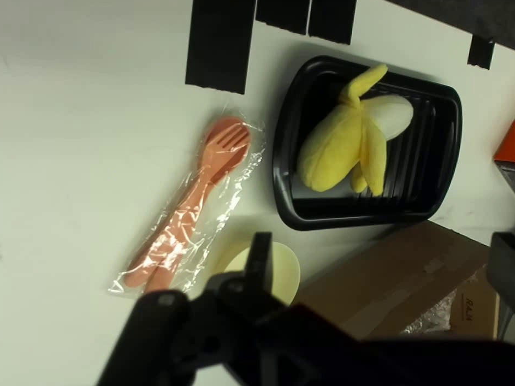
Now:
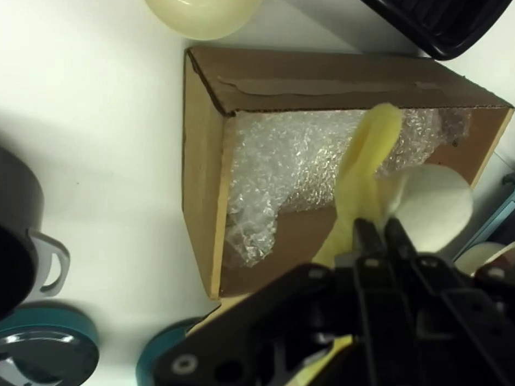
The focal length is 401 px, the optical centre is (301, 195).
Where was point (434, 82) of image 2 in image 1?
[436, 257]
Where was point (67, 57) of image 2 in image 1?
hidden
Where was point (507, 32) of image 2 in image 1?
[462, 162]
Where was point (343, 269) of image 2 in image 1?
on the gripper
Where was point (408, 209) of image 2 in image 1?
out of view
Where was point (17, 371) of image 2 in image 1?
out of view
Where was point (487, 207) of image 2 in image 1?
hidden
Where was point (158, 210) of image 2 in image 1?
out of view
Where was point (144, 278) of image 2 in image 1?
out of view
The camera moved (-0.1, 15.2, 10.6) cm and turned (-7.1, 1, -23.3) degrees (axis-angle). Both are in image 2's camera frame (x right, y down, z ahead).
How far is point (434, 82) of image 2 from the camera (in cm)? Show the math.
In image 1: (436, 257)
Lens distortion: small
Corrected for the turn = (436, 257) rotated by (7.1, -1, 23.3) degrees = (401, 254)
Shift in y = 254 - 82 = 172 px
Pixels from centre = 254 - 195 = 59 px
Depth = (focal length · move down - pixels from centre · move ahead) / shift = (401 · 15.2 - 59 · 10.6) / 172 = (6095.2 - 625.4) / 172 = 5469.8 / 172 = 31.8 cm
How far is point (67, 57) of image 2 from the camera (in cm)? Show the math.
In image 1: hidden, so can't triangulate
Depth ≈ 27.3 cm
